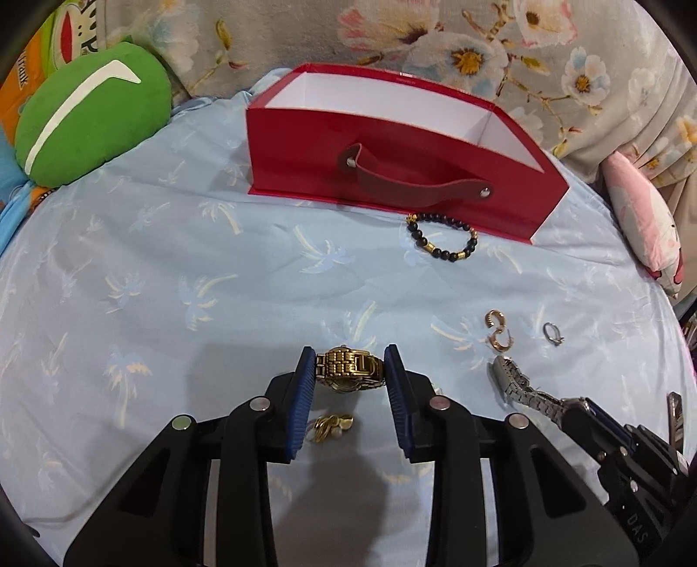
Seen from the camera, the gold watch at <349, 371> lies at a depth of 109 millimeters.
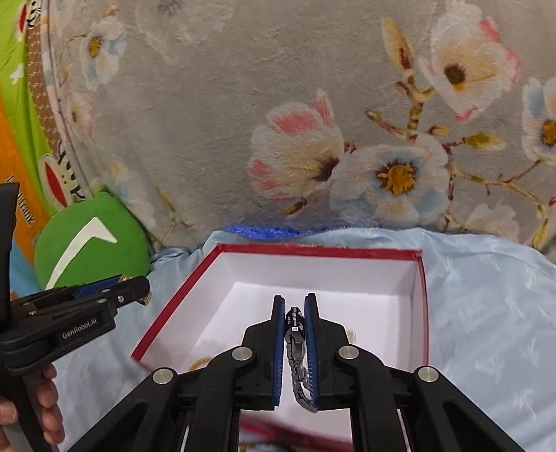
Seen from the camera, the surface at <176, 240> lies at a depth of 620 millimeters.
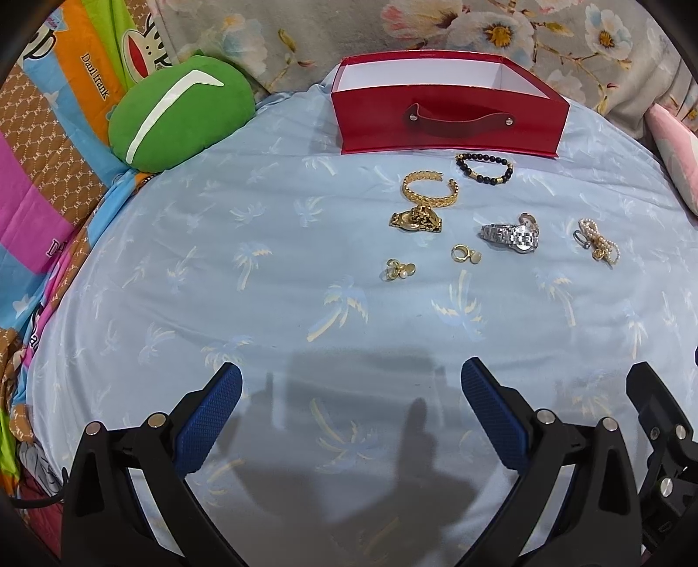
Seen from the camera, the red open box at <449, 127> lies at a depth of 251 millimeters.
